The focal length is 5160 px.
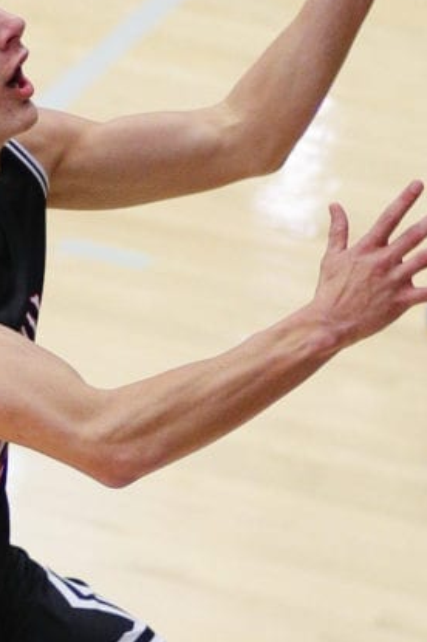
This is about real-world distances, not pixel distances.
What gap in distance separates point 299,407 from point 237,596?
1.50 meters

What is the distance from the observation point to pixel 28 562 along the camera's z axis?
755cm

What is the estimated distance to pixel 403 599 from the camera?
422 inches

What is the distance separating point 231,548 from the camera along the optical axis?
11.0 meters

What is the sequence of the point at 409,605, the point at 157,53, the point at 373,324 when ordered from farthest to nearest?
the point at 157,53 > the point at 409,605 > the point at 373,324

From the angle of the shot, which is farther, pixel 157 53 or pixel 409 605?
pixel 157 53

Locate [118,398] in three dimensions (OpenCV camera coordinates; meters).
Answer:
(-0.12, 0.10, 6.44)

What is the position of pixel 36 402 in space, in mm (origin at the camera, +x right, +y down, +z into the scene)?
(-217, 101, 6337)

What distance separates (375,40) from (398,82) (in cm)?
54

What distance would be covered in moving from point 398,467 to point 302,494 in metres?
0.33

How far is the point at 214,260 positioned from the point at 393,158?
3.77 ft

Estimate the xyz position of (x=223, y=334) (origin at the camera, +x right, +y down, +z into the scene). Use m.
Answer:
(0.02, 0.03, 12.47)

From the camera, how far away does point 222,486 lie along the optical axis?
1143 centimetres

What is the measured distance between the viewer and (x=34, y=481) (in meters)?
11.3

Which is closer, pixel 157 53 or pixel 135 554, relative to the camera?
pixel 135 554

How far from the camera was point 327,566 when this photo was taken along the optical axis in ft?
35.7

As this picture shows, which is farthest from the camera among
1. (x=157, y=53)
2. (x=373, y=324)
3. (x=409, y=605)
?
(x=157, y=53)

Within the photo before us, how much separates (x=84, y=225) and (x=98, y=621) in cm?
608

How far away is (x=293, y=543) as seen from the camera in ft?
36.2

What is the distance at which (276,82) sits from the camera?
302 inches

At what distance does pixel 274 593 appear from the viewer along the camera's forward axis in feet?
35.0

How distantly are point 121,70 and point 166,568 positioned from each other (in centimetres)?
437
